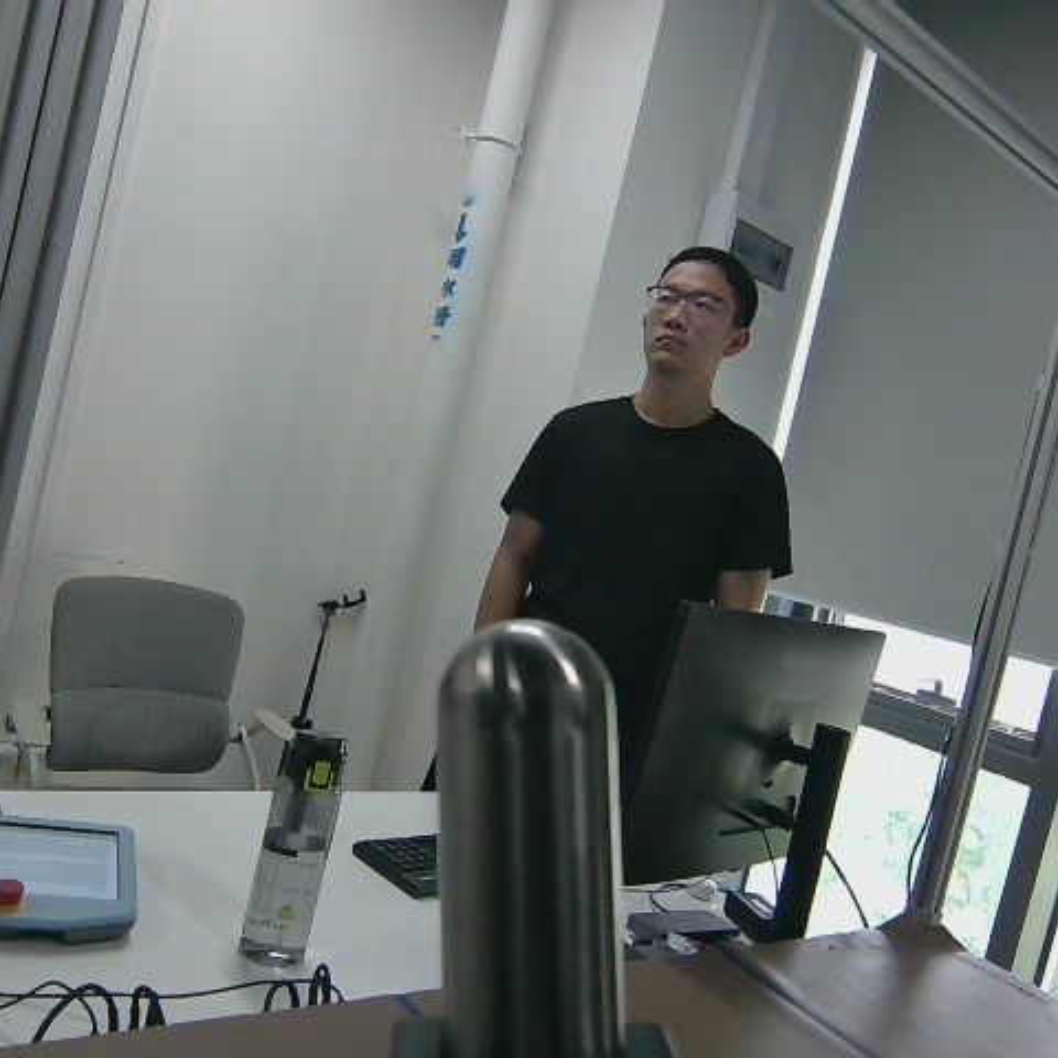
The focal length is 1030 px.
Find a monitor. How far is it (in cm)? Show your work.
Position in the image: (750, 682)
Opposite edges: (698, 874), (785, 617)
Apparent size = sqrt((785 - 698)^2 + (874 - 617)^2) = 271 px
Actual size ≈ 32.0 cm
Depth = focal length * actual size / apparent size = 1030 * 32.0 / 271 = 121.6 cm
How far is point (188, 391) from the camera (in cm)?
259.4
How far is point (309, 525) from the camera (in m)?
2.826
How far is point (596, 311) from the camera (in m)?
2.456
